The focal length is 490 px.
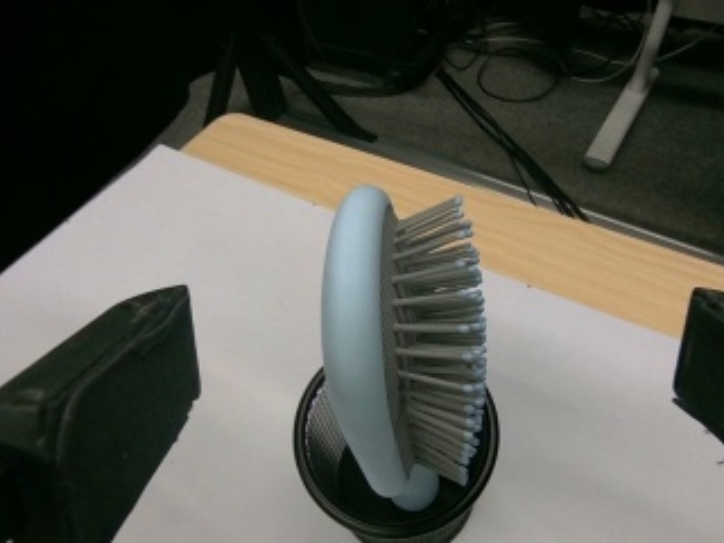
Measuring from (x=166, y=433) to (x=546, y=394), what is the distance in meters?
0.28

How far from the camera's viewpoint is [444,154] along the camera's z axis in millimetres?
1420

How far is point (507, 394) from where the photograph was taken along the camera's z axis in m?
0.31

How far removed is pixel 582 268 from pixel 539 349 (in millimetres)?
101

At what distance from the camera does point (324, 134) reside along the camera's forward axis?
60.22 inches

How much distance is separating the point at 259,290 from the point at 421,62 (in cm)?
138.7

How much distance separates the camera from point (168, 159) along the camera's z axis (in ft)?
1.66

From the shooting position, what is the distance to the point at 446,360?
0.13m

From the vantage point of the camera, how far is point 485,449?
0.670ft

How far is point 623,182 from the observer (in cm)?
127.0

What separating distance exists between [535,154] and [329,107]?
0.61 m

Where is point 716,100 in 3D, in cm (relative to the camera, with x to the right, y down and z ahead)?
(106.8, -51.5, 141.0)

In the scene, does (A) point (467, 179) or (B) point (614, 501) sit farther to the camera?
(A) point (467, 179)

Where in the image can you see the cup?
[399,503]

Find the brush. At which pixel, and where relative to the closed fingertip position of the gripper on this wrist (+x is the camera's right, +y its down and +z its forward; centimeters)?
(392,363), offset (-0.7, 1.5, 1.4)

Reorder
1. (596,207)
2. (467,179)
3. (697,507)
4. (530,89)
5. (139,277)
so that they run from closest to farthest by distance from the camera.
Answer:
(697,507) < (139,277) < (596,207) < (467,179) < (530,89)

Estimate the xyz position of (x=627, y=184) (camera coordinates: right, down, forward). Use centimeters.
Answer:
(70.7, -23.2, 126.1)

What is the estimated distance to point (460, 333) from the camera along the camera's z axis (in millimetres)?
126

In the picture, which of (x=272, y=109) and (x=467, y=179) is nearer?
(x=467, y=179)
